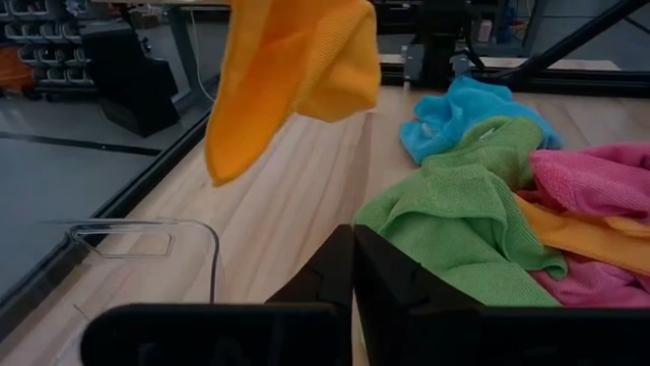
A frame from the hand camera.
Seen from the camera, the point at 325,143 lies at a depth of 495 mm.
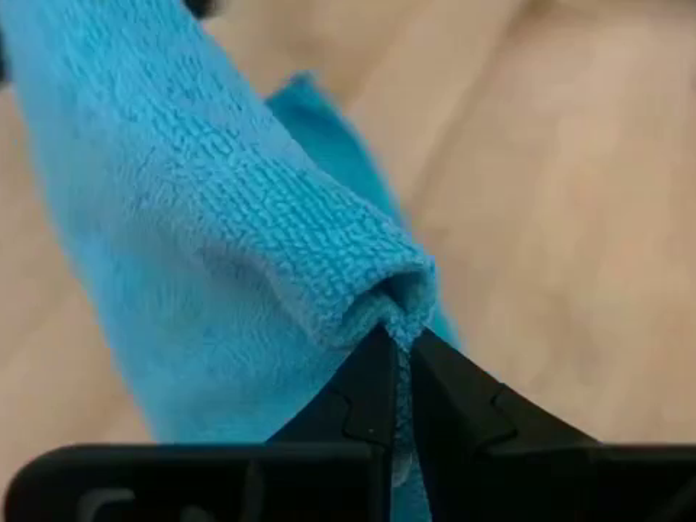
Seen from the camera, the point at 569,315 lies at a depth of 160 mm.
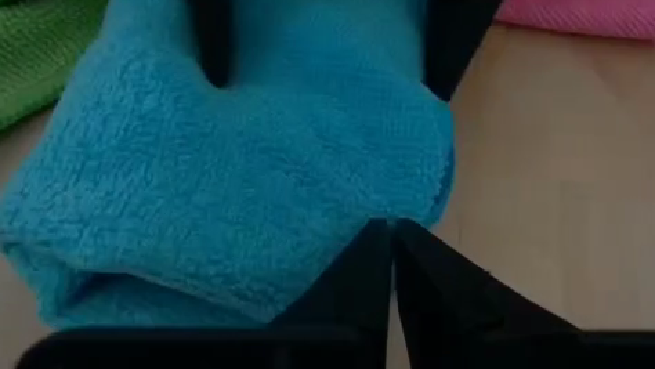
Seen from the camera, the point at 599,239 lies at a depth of 142 mm.
